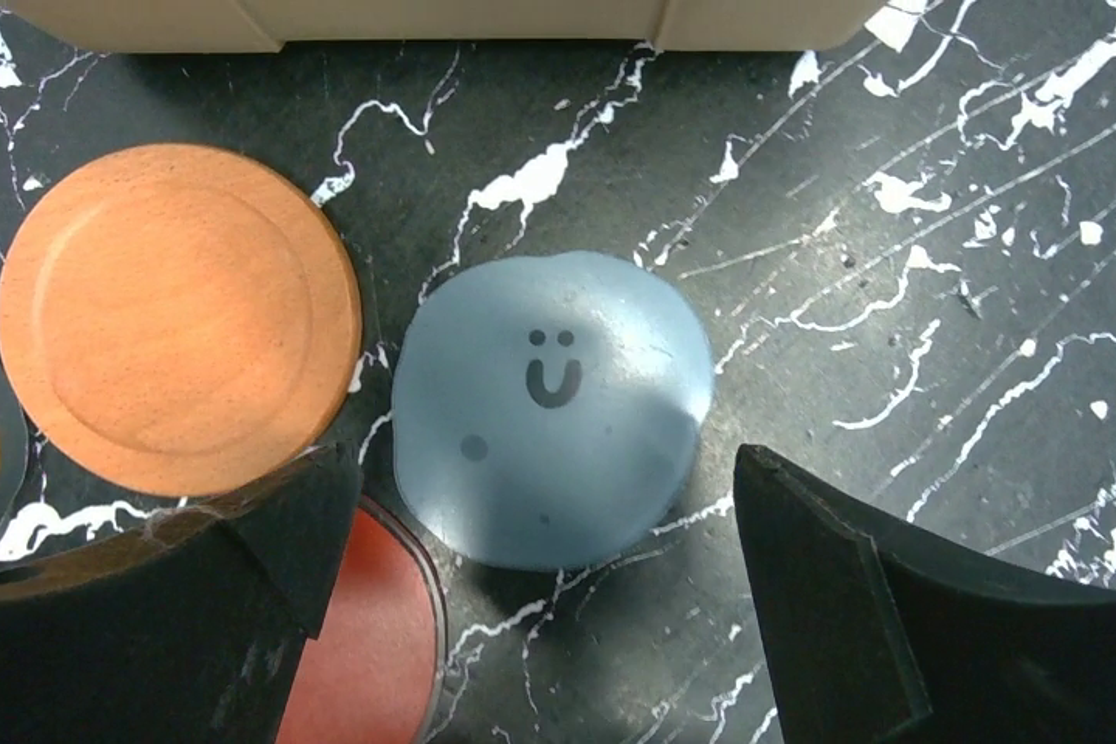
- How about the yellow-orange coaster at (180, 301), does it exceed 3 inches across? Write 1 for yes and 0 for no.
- 1
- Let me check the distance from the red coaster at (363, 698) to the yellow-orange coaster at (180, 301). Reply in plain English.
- The estimated distance from the yellow-orange coaster at (180, 301) to the red coaster at (363, 698) is 4.5 inches.
